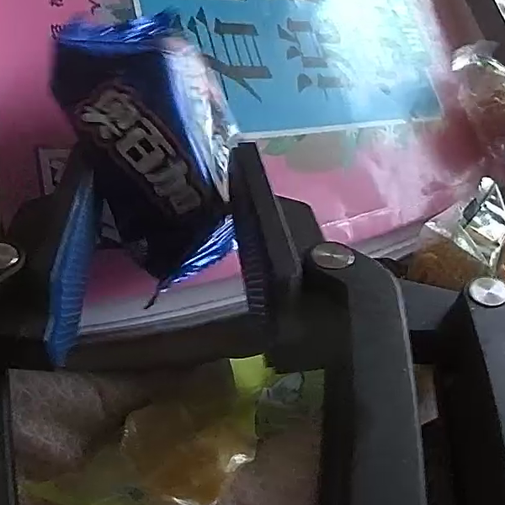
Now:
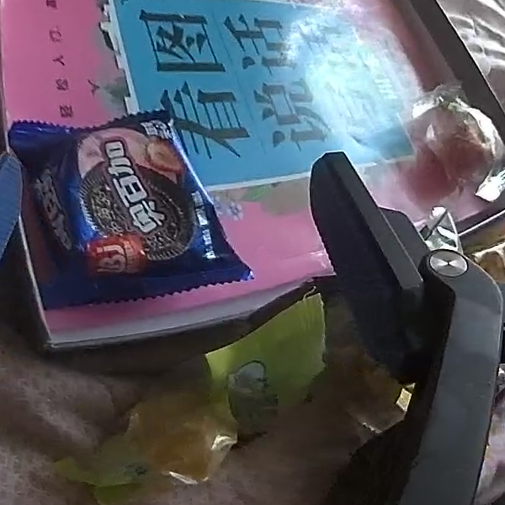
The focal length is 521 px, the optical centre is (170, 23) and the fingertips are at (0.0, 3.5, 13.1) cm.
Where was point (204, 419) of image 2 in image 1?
[220, 435]
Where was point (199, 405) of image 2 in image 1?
[216, 417]
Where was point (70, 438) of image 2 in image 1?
[47, 450]
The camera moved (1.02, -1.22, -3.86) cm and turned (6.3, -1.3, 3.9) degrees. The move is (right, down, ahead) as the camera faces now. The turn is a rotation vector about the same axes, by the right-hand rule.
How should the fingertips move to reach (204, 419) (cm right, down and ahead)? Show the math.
In image 1: (220, 435)
Lens distortion: significant, but it mostly cancels in the depth
Without the rotation = (220, 435) rotated by (-6.3, 1.3, -3.9) degrees = (271, 534)
Parallax in y = 534 - 419 = 115 px
Pixels from centre = 534 - 23 = 511 px
Depth = (focal length × move down - pixels from centre × move ahead) / parallax = (521 × (-1.22) - 511 × (-3.86)) / 115 = (-635.62 - (-1972.46)) / 115 = 1336.84 / 115 = 11.6 cm
Right of the camera ≈ 1.0 cm
Down from the camera ≈ 11.2 cm
From the fingertips = (right, down, depth) - fingertips = (1.0, 11.2, 11.6) - (0.0, 3.5, 13.1) = (1.0, 7.7, -1.5) cm
Would the fingertips close on that exact spot? no
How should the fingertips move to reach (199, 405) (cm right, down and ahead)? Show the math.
In image 1: (216, 417)
Lens distortion: significant, but it mostly cancels in the depth
Without the rotation = (216, 417) rotated by (-6.3, 1.3, -3.9) degrees = (265, 512)
Parallax in y = 512 - 405 = 107 px
Pixels from centre = 512 - 23 = 489 px
Depth = (focal length × move down - pixels from centre × move ahead) / parallax = (521 × (-1.22) - 489 × (-3.86)) / 107 = (-635.62 - (-1887.54)) / 107 = 1251.92 / 107 = 11.7 cm
Right of the camera ≈ 0.8 cm
Down from the camera ≈ 10.7 cm
From the fingertips = (right, down, depth) - fingertips = (0.8, 10.7, 11.7) - (0.0, 3.5, 13.1) = (0.8, 7.2, -1.4) cm
Would the fingertips close on that exact spot? no
